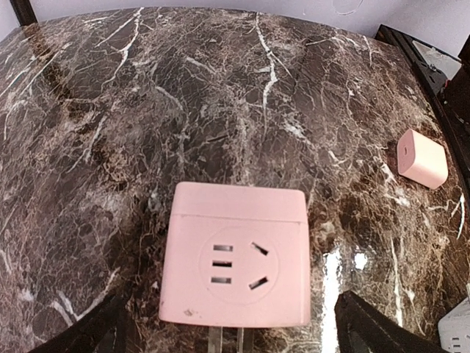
Q1. how much further forward from the gripper tips to the pink cube socket at pixel 421,156
Report lengths in centimeters. Spell it out.
A1. Ten centimetres

Q2. Do I correct left or right to get aligned with the pink cube socket at pixel 421,156?
A2. Right

Q3. In the wrist camera, up or down from the end effector centerline, how far is the pink cube socket at pixel 421,156, in centimeters? Spell it out.
A3. Four centimetres up

